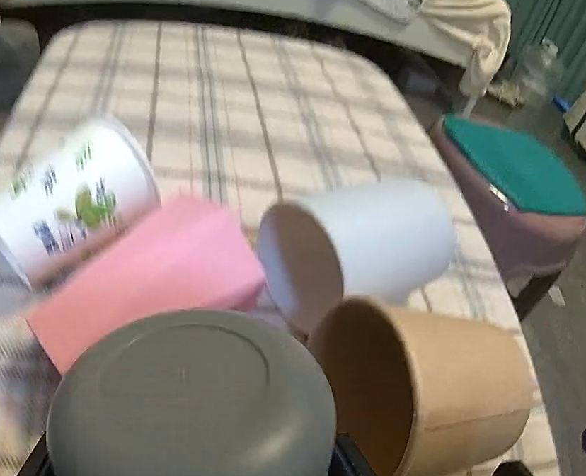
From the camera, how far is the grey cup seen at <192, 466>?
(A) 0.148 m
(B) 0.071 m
(B) 0.071 m
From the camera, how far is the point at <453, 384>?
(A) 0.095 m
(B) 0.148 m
(B) 0.148 m
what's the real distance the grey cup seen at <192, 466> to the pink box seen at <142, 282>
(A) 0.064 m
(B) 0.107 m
(B) 0.107 m
